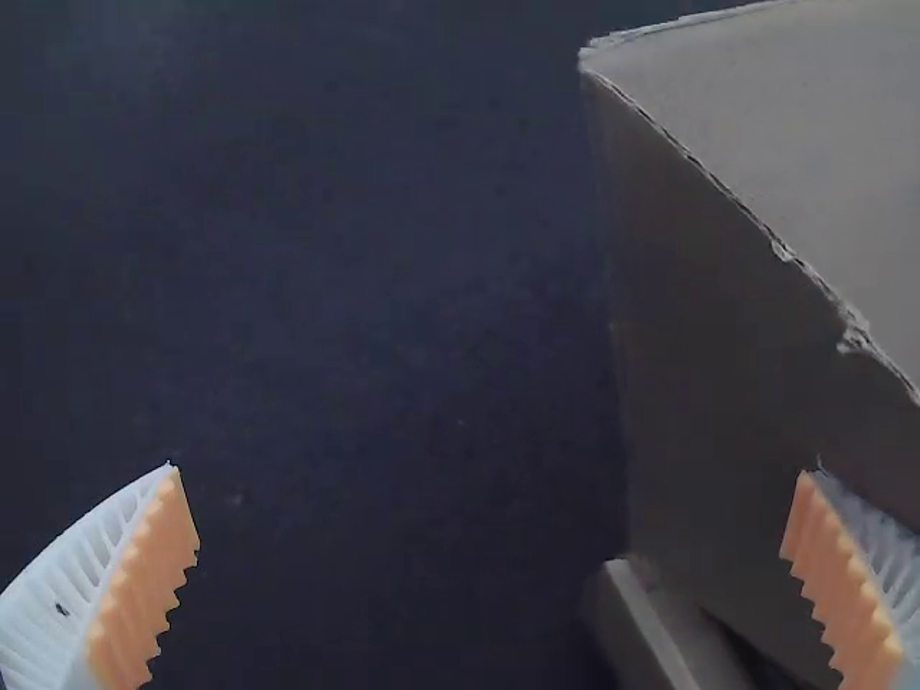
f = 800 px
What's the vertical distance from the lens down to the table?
about 10.9 in

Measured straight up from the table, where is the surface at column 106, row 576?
about 7.1 in

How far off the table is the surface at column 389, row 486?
about 0.0 in

